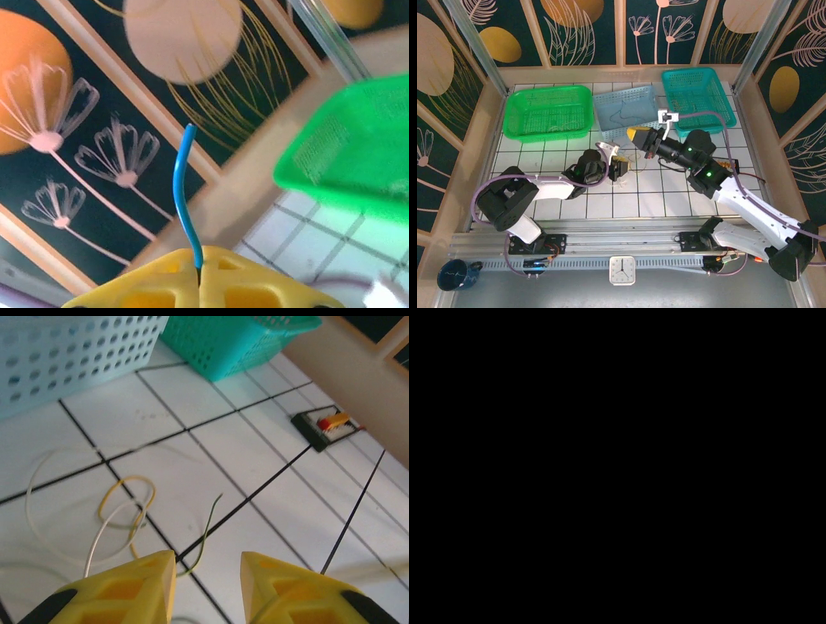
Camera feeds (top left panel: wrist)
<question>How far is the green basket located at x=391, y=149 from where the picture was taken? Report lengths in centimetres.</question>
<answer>approximately 63.9 centimetres</answer>
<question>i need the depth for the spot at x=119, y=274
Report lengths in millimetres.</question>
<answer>approximately 747 millimetres</answer>
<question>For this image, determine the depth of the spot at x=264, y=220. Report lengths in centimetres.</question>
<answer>approximately 75.2 centimetres</answer>
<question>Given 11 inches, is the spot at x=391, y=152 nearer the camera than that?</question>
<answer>no</answer>
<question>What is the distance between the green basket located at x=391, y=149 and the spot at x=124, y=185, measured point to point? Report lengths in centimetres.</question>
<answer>approximately 50.1 centimetres</answer>
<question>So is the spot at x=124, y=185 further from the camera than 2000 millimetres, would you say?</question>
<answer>no</answer>
